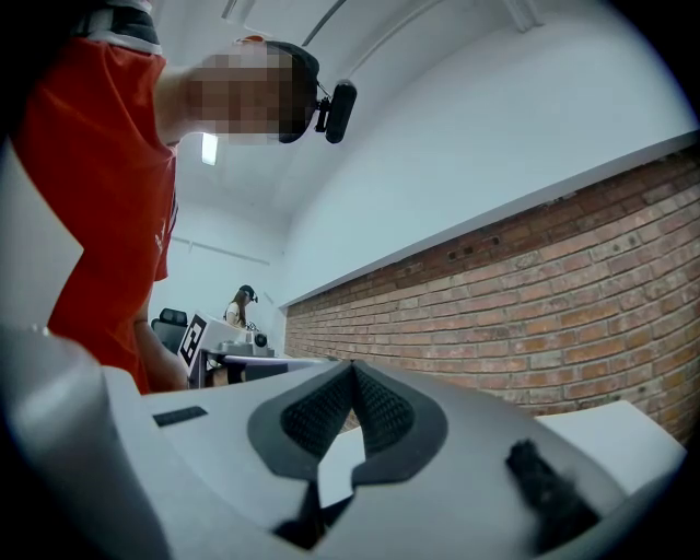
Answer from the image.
[request] The spot at pixel 351,279 and the spot at pixel 288,251: which of them is farther from the lens?
[reply] spot at pixel 288,251
[request] The spot at pixel 219,254 and the spot at pixel 481,384: which of them is farther from the lens?
[reply] spot at pixel 219,254
[request] The spot at pixel 468,219 and the spot at pixel 373,144: which of them is farther from the lens?
[reply] spot at pixel 373,144
